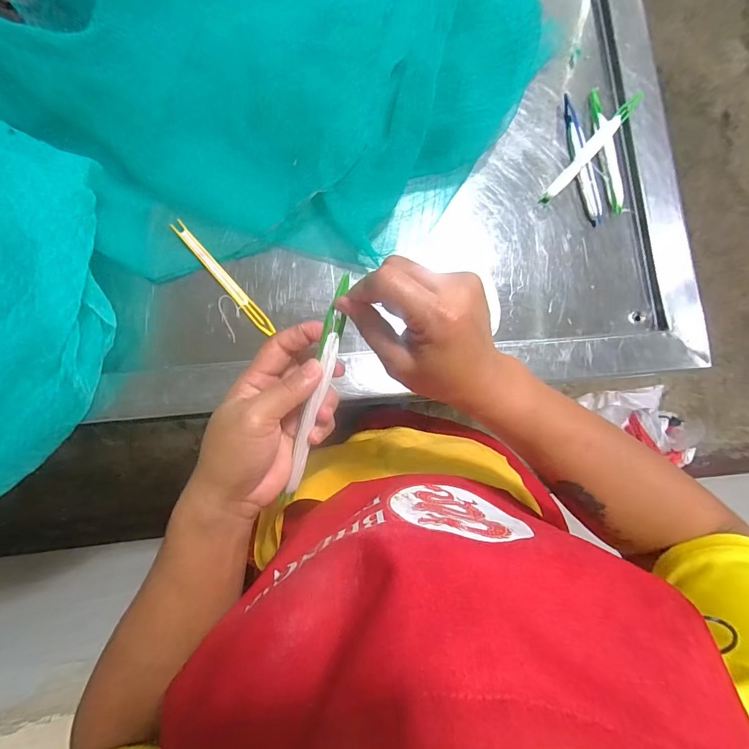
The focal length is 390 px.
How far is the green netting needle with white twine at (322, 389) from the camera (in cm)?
28.1
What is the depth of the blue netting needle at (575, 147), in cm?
51.5
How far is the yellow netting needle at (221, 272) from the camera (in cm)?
45.2
